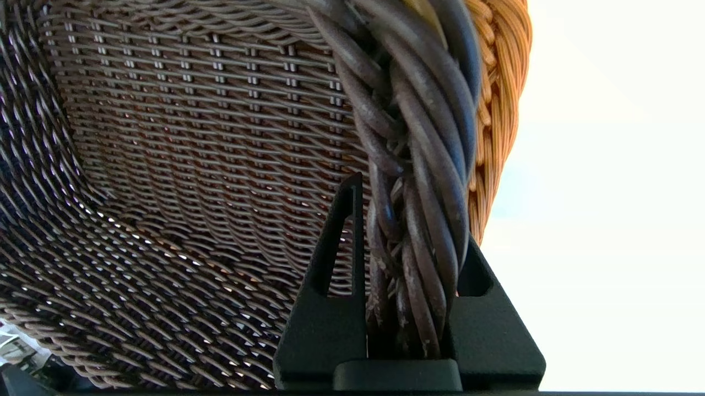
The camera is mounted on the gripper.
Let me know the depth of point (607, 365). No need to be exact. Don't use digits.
thirty-two centimetres
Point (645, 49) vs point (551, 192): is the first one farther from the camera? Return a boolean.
false
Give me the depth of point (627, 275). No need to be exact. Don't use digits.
twenty-seven centimetres
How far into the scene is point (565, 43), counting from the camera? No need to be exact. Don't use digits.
twenty-two centimetres
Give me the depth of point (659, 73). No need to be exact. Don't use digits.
twenty-one centimetres
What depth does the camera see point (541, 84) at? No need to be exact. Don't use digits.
twenty-four centimetres
